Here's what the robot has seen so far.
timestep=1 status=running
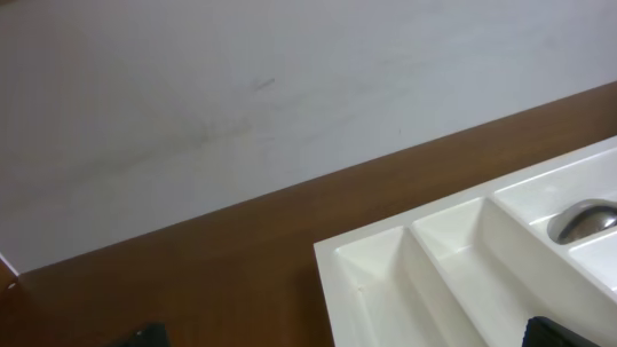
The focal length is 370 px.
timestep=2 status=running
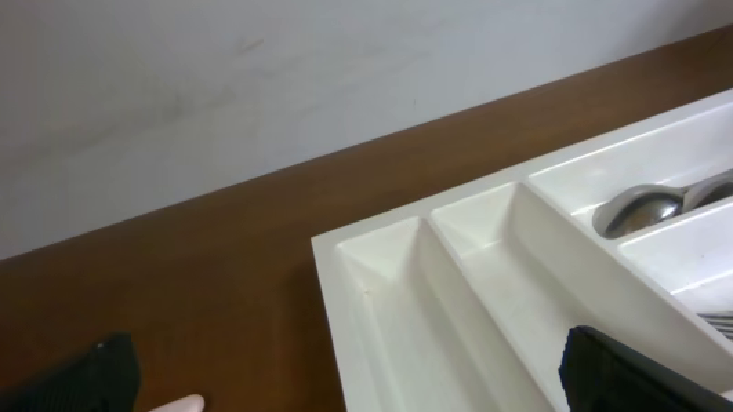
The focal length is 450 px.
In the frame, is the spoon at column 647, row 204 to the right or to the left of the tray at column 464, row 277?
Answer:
right
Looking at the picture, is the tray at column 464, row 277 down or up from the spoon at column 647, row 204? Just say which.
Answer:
down
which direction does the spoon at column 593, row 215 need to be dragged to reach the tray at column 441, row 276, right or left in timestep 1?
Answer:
left
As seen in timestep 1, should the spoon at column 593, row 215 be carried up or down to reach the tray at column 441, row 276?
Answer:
down
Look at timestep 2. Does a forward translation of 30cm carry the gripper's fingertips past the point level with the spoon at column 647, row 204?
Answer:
yes
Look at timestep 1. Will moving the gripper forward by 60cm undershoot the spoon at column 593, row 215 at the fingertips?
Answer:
no
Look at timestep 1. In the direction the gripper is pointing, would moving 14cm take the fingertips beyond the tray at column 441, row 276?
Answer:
no
